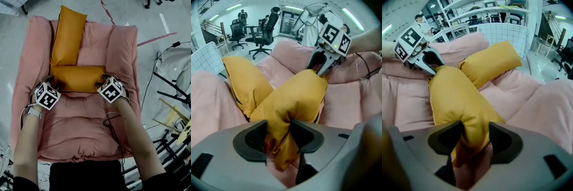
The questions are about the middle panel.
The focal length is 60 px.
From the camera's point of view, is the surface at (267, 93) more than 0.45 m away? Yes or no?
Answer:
No
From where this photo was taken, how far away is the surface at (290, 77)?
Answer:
0.343 m
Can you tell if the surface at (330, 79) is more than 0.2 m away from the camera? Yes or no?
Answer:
Yes
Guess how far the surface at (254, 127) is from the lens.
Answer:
0.057 m
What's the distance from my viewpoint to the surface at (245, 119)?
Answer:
0.130 m
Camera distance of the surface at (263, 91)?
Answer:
0.180 m
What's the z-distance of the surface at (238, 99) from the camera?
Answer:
0.137 m
